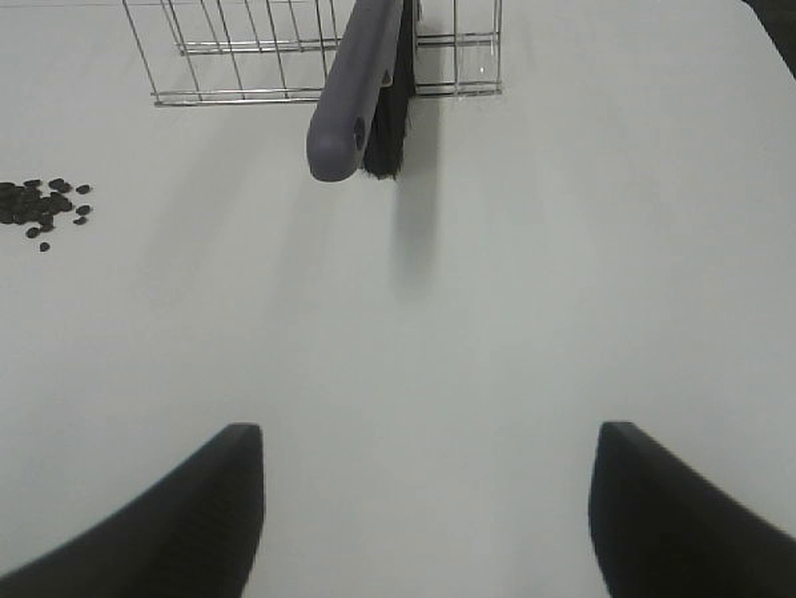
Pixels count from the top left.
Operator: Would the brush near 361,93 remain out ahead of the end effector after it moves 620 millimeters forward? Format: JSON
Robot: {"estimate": false}
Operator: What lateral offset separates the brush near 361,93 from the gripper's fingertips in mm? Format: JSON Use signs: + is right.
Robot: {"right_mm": -29}
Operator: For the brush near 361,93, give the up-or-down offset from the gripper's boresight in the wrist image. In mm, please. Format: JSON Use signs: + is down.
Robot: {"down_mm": -46}
